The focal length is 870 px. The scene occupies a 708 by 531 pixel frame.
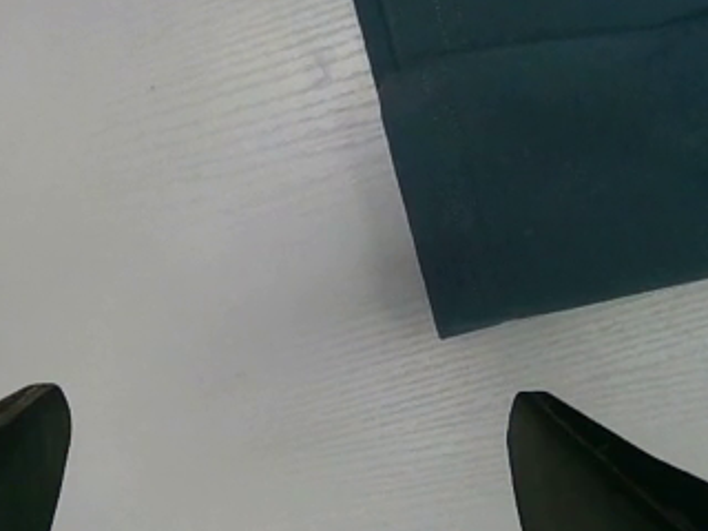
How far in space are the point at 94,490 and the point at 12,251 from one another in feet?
0.314

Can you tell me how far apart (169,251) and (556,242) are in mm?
130

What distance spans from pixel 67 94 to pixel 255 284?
0.092 meters

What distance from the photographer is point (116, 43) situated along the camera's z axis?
0.948ft

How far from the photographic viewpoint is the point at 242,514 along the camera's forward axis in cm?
31.6

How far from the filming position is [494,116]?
0.859 feet

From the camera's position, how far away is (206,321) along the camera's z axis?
30.3 cm

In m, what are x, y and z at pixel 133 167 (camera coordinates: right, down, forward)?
(-0.076, -0.034, 0.296)

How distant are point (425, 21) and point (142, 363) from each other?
0.154 metres

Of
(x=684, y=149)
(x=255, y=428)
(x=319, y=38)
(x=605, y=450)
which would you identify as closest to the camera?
(x=605, y=450)

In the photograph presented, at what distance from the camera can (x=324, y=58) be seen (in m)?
0.279

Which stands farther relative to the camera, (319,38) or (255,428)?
(255,428)

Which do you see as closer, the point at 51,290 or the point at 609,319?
the point at 609,319

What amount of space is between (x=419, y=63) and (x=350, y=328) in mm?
90

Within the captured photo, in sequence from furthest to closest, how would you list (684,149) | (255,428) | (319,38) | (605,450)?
(255,428) > (319,38) > (684,149) > (605,450)

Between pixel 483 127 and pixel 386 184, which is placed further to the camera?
pixel 386 184

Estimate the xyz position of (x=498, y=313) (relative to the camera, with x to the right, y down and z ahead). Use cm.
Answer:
(4.5, 1.5, 27.3)

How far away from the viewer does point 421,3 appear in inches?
10.59

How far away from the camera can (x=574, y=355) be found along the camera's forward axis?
0.284 m

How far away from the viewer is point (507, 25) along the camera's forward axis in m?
0.266

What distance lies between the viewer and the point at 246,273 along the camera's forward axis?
29.7 cm

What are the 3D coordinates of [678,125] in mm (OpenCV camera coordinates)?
(94, -41, 257)
